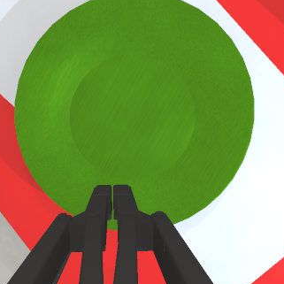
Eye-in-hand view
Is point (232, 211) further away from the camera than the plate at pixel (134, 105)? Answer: Yes.
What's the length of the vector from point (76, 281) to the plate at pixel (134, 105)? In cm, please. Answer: Looks like 21.7 centimetres.
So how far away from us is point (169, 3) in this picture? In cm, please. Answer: Point (169, 3) sits about 20.6 centimetres away.
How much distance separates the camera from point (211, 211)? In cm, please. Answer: Around 27.1 centimetres.
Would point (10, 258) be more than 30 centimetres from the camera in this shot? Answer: Yes.
